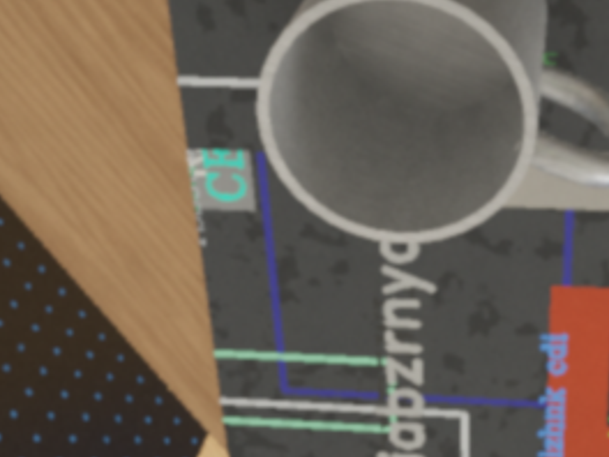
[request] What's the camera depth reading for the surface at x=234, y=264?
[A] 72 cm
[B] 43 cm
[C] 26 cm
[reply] [B] 43 cm
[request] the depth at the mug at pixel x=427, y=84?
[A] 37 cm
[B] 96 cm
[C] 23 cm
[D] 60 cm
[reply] [A] 37 cm
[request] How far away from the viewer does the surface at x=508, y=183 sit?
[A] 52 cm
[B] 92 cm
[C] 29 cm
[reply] [C] 29 cm
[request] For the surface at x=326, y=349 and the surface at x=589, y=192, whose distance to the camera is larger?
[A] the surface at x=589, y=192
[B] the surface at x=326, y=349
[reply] [B] the surface at x=326, y=349
